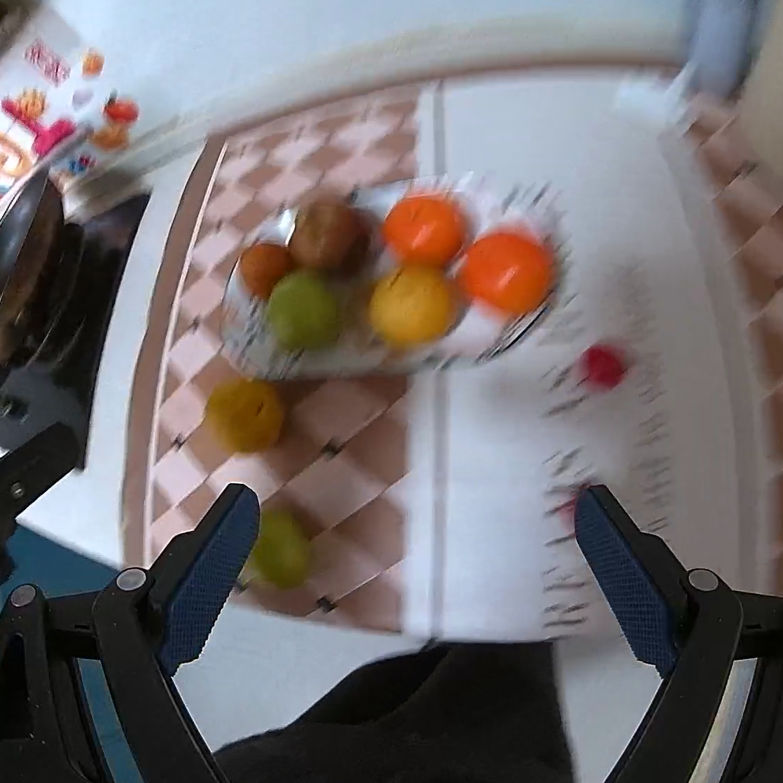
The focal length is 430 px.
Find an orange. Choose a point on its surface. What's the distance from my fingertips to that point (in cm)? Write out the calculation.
Where the fingertips would meet: pixel (418, 490), depth ≈ 12.9 cm
Orange: pixel (506, 272), depth ≈ 26.3 cm
Forward = object depth − fingertip depth = 26.3 − 12.9 = 13.4 cm
Right of the fingertips ≈ 5.6 cm
Down from the fingertips ≈ -9.8 cm
Distance = √(forward² + right² + down²) = √(13.4² + 5.6² + (-9.8)²) = 17.5 cm
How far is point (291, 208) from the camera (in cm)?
40.8
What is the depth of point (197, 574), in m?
0.075
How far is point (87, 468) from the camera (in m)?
0.397
